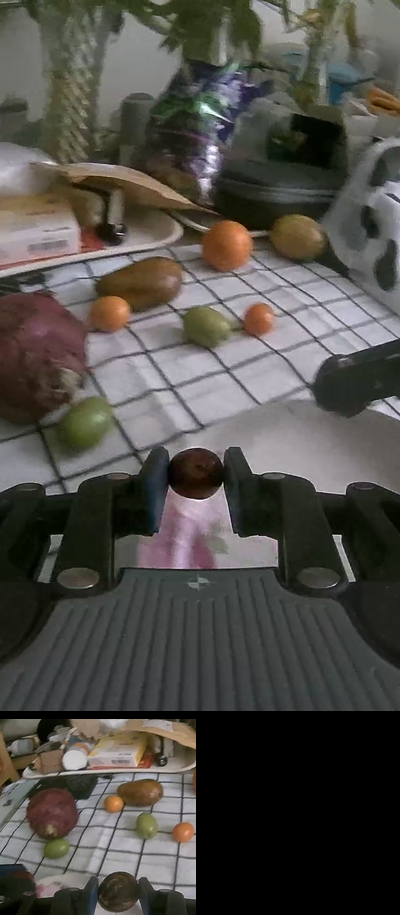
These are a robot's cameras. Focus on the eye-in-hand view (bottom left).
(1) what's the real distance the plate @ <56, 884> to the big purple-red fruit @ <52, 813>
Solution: My estimate is 9.7 cm.
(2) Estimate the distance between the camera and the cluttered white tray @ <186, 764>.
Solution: 36.4 cm, roughly.
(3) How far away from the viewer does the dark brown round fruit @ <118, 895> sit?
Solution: It's 11.6 cm away.
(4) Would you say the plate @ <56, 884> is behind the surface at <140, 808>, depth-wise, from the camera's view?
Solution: No
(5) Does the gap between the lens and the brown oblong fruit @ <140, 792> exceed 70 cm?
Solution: No
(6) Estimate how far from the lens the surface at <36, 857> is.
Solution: It's roughly 29.5 cm from the lens.
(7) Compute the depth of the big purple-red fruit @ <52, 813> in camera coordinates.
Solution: The depth is 27.1 cm.
